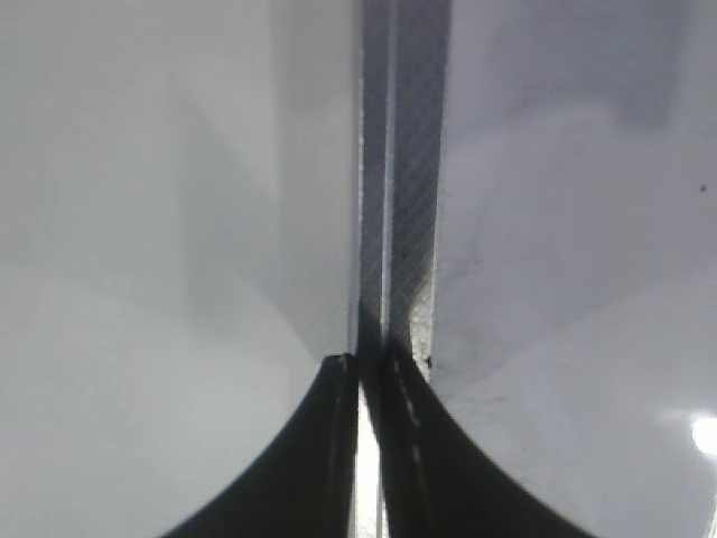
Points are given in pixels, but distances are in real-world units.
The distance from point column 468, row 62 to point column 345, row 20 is 0.9 in.
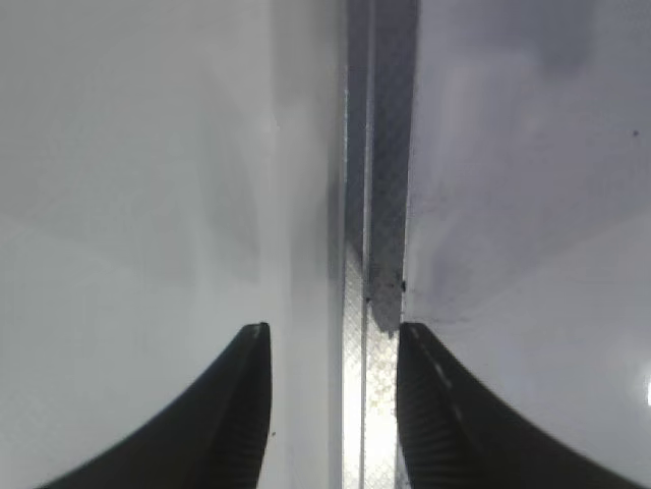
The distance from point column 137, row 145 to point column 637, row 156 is 4.7 in.
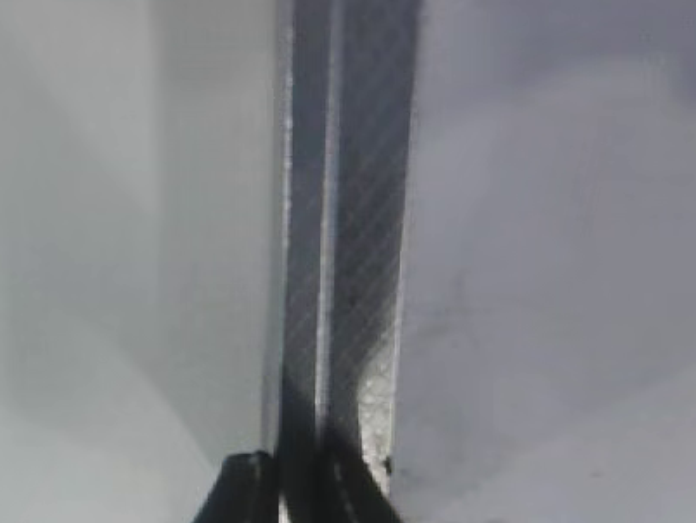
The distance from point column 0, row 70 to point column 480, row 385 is 2.9 in.
